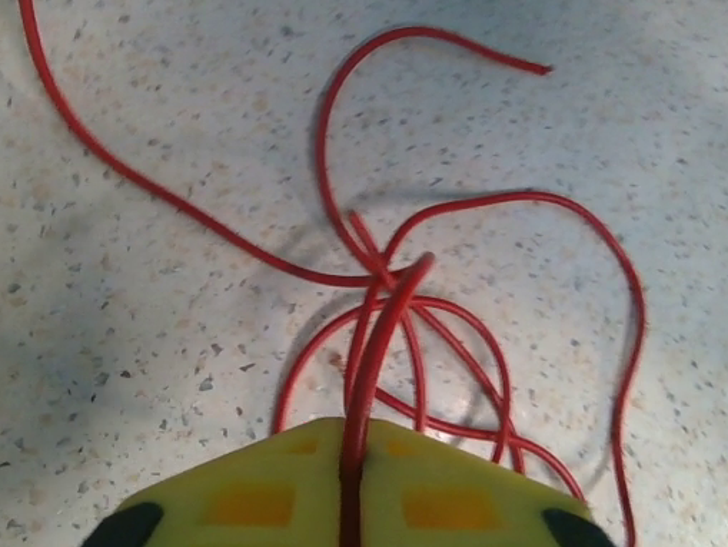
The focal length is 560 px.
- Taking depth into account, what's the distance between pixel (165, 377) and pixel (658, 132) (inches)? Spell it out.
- Eight inches.
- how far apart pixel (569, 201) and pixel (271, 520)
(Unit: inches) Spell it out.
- Six inches.
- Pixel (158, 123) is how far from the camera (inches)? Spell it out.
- Six inches.
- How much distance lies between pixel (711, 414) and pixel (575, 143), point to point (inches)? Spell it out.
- Five inches.
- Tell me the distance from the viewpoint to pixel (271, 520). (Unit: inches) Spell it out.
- Three inches.
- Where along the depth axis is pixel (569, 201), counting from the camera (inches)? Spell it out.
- Eight inches.
